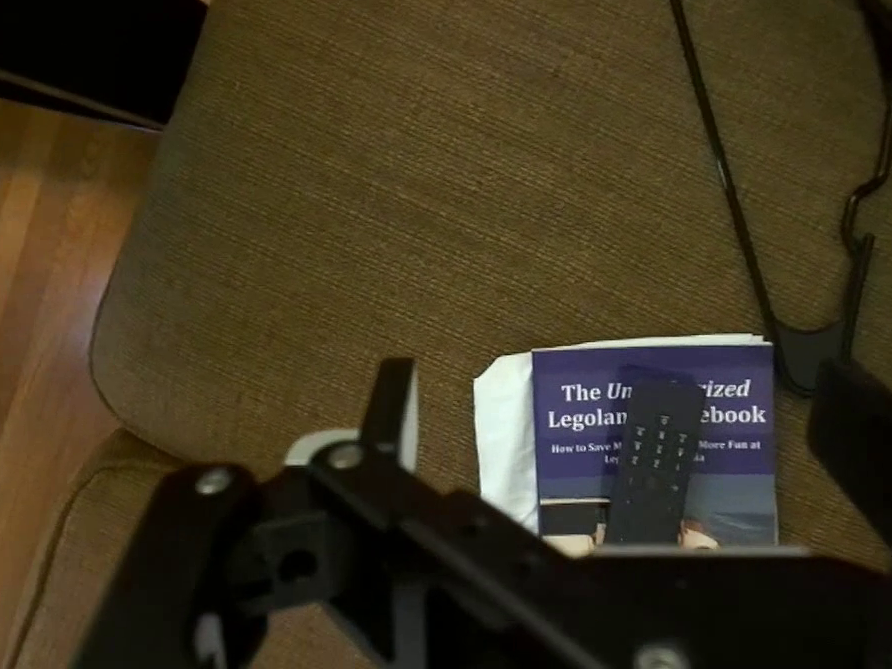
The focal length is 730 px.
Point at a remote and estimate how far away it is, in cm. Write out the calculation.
Position in the image: (656, 468)
Edges: (619, 455), (693, 468)
Size in pixels = √((693 − 619)² + (468 − 455)²) = 75 px
Physical size ≈ 4.6 cm
Distance from the camera = focal length × physical size / size in pixels = 730 × 4.6 / 75 = 44.8 cm
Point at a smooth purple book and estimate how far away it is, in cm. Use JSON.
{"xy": [581, 438], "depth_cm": 48.6}
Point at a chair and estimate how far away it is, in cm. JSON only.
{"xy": [426, 200], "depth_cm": 50.3}
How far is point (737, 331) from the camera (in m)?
0.49
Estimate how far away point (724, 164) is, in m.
0.48
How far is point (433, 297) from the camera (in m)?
0.51
